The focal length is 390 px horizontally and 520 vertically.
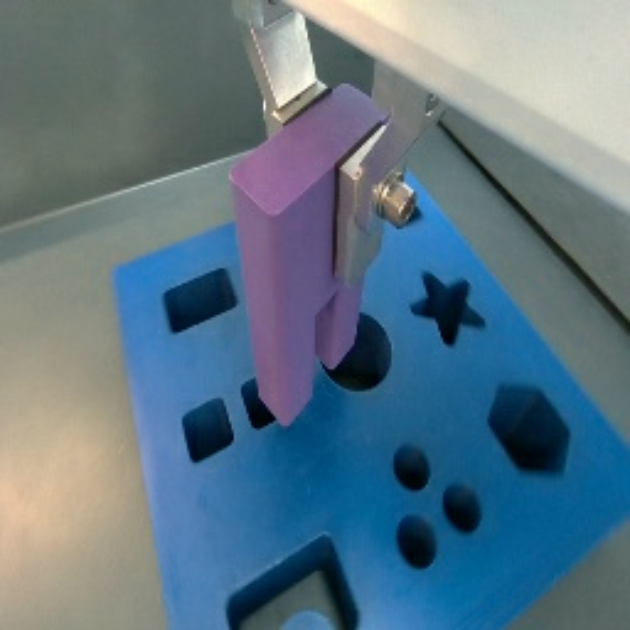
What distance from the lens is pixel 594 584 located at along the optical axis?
0.711ft

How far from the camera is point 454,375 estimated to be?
21.8cm

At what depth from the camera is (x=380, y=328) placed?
0.23 m

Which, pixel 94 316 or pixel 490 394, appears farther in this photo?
pixel 94 316

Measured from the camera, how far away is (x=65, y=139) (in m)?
0.34

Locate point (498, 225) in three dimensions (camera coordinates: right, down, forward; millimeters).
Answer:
(179, -63, 359)

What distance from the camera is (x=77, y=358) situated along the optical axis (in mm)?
279

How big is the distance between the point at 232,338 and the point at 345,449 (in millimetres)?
82

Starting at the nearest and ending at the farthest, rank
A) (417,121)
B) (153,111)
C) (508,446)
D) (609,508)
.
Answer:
(417,121)
(609,508)
(508,446)
(153,111)

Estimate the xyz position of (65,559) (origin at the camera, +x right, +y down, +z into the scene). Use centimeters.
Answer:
(-13.7, 10.4, 21.4)

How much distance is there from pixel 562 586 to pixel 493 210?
0.25m

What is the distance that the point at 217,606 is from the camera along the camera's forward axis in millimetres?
160

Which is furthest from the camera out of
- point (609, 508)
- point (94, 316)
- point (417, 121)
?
point (94, 316)

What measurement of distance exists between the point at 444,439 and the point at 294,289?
0.377 ft

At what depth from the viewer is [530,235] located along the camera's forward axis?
0.35 m

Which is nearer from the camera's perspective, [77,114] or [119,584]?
[119,584]

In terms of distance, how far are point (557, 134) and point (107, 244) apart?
35.2 cm

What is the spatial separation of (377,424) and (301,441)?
4.1 centimetres

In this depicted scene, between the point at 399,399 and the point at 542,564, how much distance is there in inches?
3.30

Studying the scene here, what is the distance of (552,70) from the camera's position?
60 mm

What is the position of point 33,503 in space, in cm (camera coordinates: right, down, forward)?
(-16.5, 8.5, 22.8)

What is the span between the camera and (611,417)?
0.26 metres

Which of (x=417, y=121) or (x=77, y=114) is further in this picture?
(x=77, y=114)
